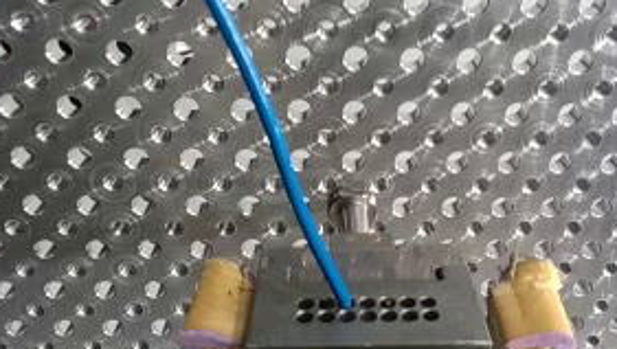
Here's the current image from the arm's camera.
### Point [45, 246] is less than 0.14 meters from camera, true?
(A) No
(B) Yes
(A)

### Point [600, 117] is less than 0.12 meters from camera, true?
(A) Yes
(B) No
(B)

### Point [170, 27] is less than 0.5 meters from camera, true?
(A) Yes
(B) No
(A)

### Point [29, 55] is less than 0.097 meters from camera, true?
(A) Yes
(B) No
(B)

